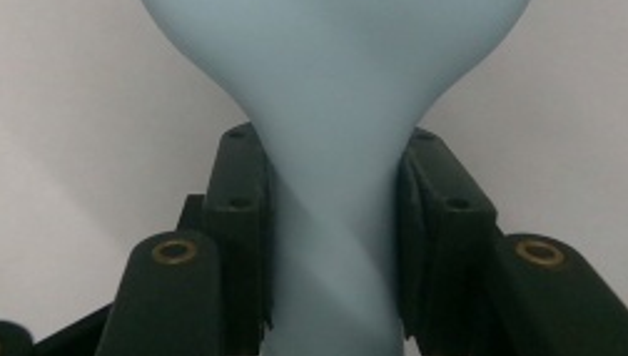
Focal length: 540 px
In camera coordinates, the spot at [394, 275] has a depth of 8.1 cm.
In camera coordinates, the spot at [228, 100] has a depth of 16.8 cm.
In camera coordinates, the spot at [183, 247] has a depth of 7.1 cm.
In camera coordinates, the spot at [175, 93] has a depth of 16.8 cm.
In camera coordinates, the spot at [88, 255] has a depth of 15.5 cm.
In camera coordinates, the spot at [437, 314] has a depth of 7.6 cm.
